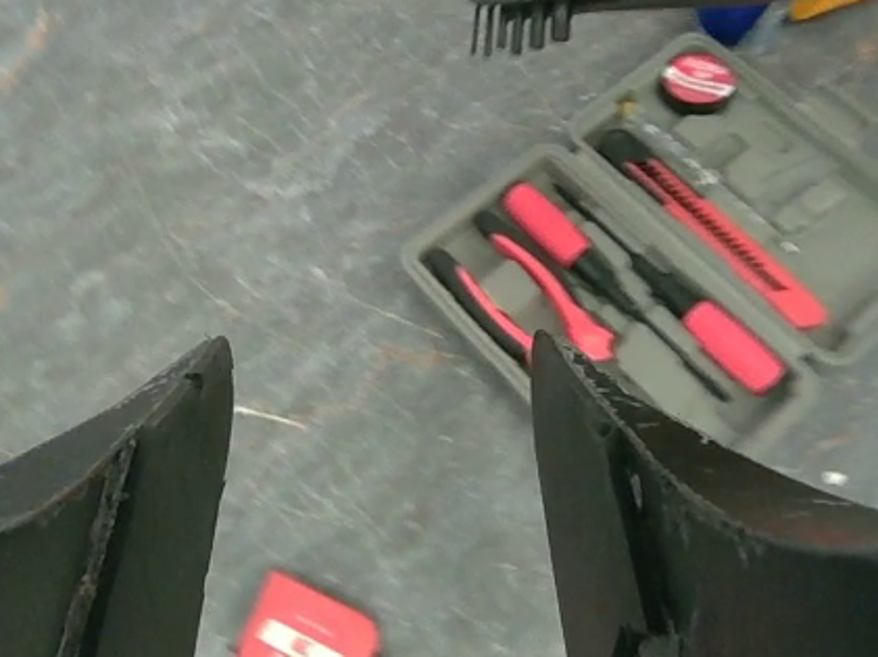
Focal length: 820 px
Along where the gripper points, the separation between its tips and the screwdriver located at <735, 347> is sixteen centimetres.
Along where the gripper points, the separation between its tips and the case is twenty-seven centimetres.
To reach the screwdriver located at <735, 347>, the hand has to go right.
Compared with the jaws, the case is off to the right.
